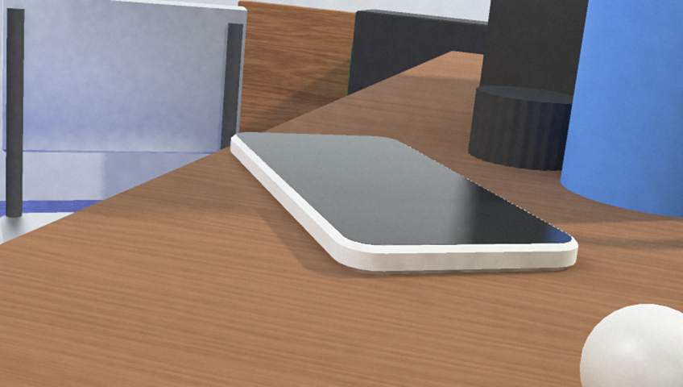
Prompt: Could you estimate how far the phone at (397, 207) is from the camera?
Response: about 11.2 inches

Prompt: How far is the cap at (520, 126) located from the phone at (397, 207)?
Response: about 5.3 inches

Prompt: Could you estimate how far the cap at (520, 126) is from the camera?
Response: about 15.8 inches

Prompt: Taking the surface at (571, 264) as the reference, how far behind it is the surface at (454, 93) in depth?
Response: about 14.9 inches

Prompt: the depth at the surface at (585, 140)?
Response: about 14.2 inches

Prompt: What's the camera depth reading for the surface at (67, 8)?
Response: about 61.1 inches

